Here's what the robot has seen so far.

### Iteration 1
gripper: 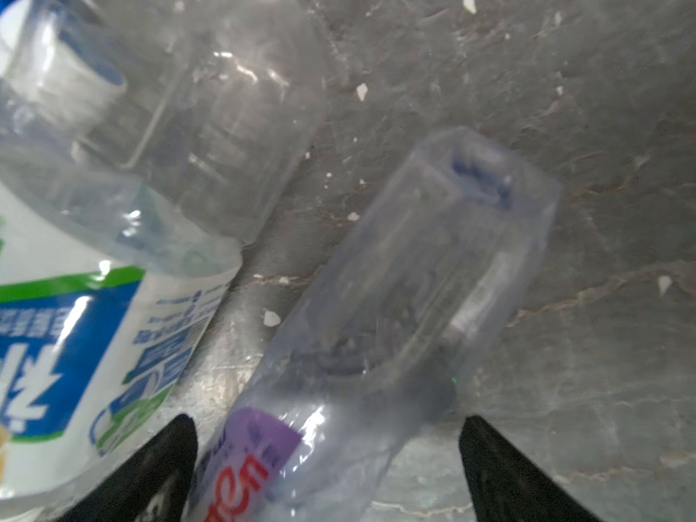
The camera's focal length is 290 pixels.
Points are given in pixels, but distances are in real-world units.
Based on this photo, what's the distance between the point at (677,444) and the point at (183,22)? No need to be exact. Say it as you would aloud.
Twenty-six centimetres.
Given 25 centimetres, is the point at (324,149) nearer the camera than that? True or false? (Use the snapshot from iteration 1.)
True.
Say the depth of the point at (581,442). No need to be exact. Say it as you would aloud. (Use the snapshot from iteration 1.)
Thirteen centimetres.

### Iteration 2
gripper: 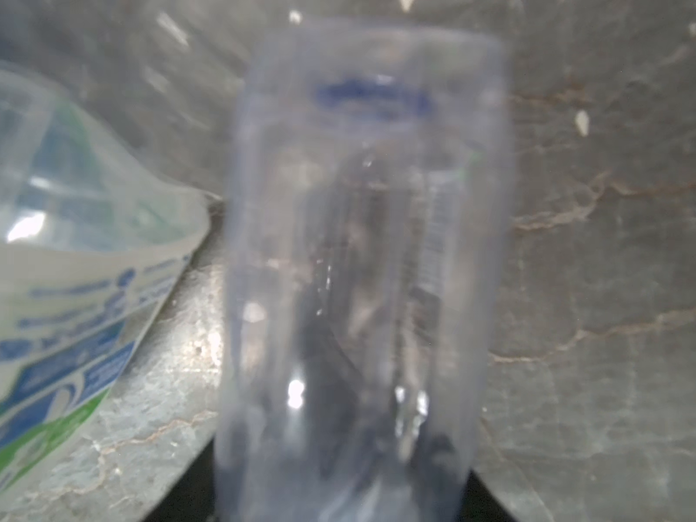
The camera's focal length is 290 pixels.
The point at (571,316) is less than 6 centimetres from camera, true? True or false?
False.
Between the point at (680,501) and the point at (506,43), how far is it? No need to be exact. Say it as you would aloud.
Fifteen centimetres.
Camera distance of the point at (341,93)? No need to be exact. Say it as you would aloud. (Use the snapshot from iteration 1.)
Twelve centimetres.
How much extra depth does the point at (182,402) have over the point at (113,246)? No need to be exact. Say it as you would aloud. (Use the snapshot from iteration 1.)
Seven centimetres.
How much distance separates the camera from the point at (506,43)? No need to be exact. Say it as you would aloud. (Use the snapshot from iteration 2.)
Eight centimetres.
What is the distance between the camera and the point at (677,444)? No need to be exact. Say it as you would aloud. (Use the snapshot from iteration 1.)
Thirteen centimetres.
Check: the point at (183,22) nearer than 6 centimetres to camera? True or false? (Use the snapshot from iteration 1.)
False.
